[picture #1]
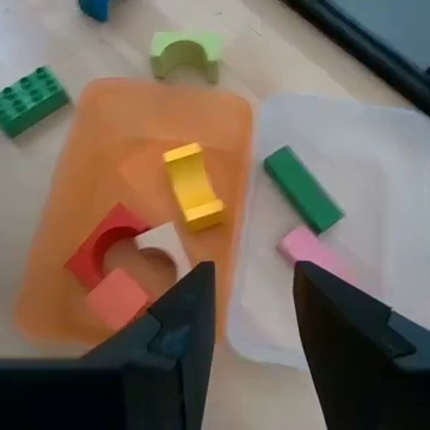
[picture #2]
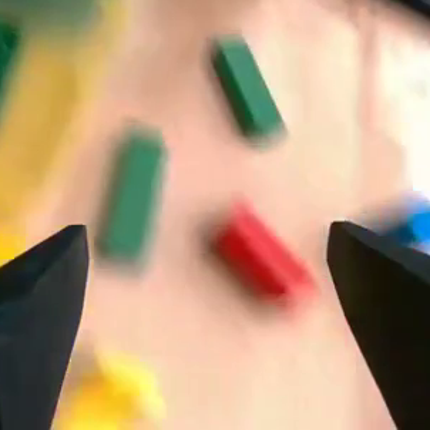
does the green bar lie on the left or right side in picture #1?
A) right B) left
A

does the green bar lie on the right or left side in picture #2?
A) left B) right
A

